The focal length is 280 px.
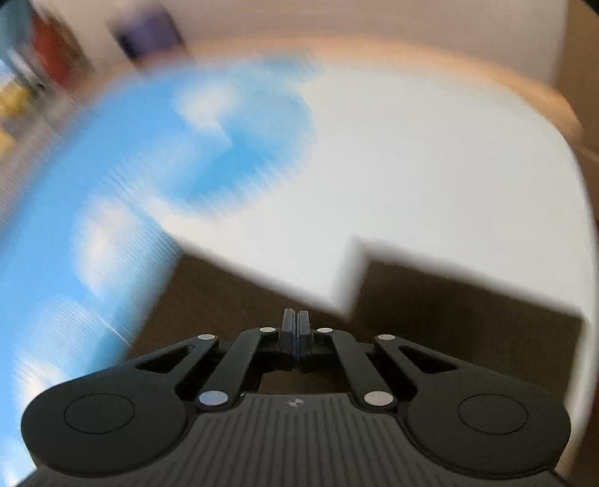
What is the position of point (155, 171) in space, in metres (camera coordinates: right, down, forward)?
(-0.210, -0.119, 0.363)

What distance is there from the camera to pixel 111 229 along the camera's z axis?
0.33 m

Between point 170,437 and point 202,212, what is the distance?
0.28 meters

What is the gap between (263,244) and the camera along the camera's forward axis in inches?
10.23

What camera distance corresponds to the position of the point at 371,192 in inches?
10.15

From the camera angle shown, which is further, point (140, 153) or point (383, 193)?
point (140, 153)

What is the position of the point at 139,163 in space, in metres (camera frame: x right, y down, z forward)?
(-0.258, -0.143, 0.386)

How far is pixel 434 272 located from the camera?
208mm

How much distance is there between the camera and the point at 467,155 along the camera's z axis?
0.25 metres

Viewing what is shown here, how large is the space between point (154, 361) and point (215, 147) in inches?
13.21

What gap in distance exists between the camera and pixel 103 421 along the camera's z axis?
0.133 feet

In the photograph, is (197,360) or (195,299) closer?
(197,360)

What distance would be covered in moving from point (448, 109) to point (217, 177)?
304 mm

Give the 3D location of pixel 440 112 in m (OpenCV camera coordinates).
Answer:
(0.176, -0.174, 0.284)

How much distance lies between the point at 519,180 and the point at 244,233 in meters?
0.29

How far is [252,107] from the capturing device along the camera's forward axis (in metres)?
0.38

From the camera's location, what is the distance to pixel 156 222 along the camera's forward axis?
0.31 m

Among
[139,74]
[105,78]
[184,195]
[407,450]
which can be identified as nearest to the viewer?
[407,450]

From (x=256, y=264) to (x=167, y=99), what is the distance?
0.46 metres

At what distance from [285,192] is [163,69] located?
0.60m

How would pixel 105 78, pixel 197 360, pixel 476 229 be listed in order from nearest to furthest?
pixel 197 360, pixel 476 229, pixel 105 78

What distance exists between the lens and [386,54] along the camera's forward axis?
33.4cm

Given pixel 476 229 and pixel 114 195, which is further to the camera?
pixel 114 195
